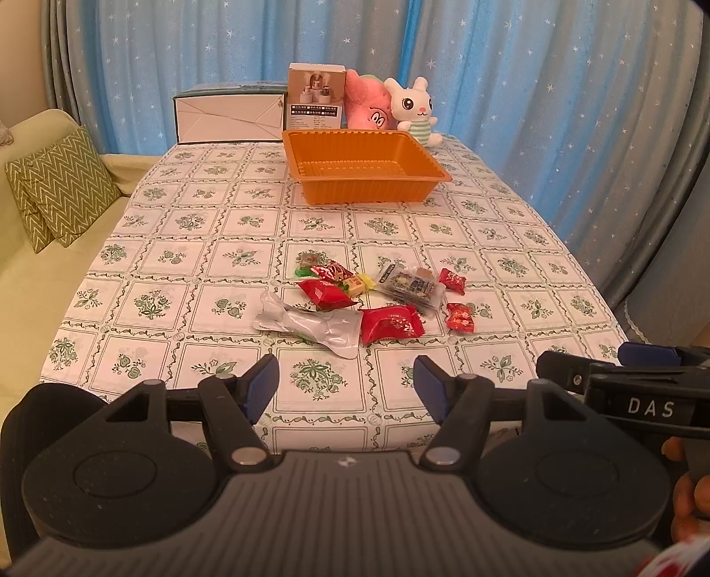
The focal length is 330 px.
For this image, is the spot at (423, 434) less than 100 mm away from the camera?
no

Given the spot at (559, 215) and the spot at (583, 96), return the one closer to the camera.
the spot at (583, 96)

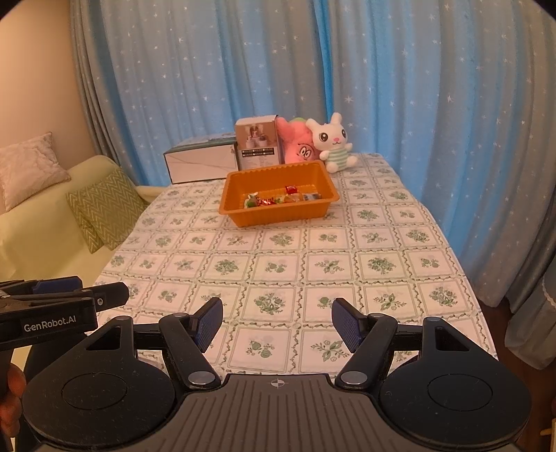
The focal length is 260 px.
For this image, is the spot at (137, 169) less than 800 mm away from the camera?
no

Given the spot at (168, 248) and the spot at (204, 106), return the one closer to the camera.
the spot at (168, 248)

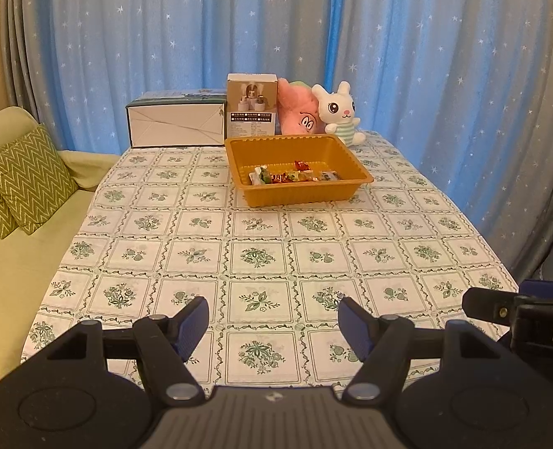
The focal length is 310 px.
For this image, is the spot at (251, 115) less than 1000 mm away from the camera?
yes

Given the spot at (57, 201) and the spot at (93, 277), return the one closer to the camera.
the spot at (93, 277)

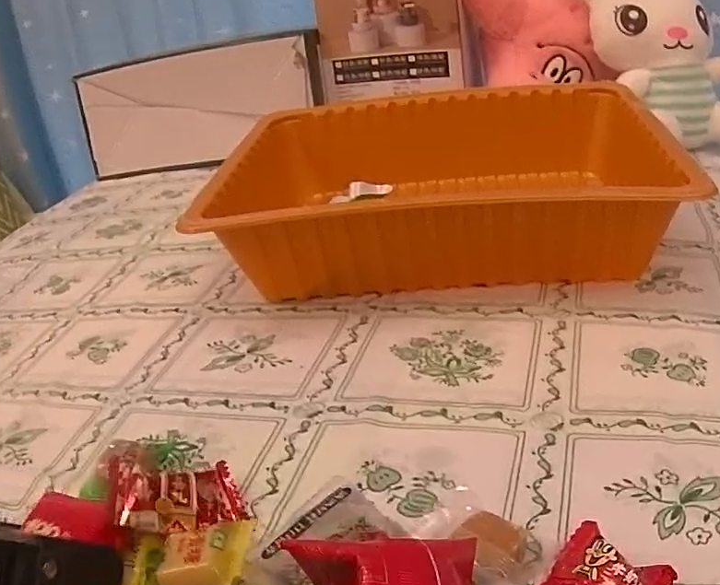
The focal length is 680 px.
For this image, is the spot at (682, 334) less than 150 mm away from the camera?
no

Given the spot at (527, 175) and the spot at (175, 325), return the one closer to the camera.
the spot at (175, 325)

